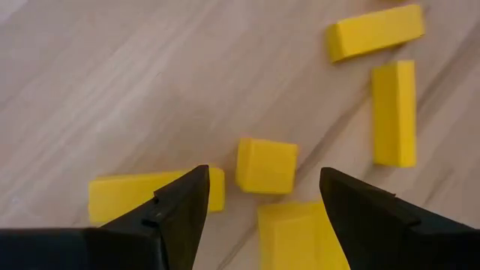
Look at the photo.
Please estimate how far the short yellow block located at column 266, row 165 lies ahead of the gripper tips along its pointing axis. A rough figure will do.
1 in from the fingertips.
